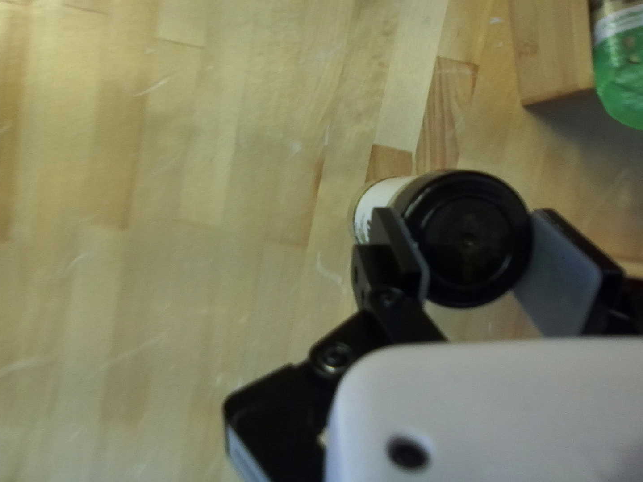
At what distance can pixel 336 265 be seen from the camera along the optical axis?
12.09 inches

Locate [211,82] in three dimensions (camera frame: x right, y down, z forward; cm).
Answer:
(-6.7, -9.6, 27.7)

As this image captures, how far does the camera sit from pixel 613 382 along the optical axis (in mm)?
77

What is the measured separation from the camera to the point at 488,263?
16.6 centimetres

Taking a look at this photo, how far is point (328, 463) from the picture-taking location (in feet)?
0.240

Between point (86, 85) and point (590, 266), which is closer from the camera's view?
point (590, 266)

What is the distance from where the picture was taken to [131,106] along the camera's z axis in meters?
0.272

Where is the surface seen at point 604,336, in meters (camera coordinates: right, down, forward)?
(0.069, 0.023, 0.122)

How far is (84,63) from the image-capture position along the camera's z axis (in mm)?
264

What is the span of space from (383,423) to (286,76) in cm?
25.1

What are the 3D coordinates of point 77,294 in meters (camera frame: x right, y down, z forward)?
(-0.153, 0.034, 0.283)

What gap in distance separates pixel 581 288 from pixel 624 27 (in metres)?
0.186

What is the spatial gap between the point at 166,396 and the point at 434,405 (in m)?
0.270

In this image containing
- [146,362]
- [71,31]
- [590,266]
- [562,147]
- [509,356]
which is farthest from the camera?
[562,147]

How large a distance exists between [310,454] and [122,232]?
23.4cm

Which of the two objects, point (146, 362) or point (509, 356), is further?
point (146, 362)

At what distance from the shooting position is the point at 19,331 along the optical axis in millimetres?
280

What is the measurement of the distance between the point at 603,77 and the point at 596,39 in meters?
0.022

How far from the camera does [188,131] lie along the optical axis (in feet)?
0.916

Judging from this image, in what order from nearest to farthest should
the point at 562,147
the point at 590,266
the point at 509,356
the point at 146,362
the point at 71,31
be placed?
the point at 509,356 → the point at 590,266 → the point at 71,31 → the point at 146,362 → the point at 562,147

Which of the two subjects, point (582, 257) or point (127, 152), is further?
point (127, 152)

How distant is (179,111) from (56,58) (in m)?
0.077

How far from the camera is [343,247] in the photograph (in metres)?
0.306
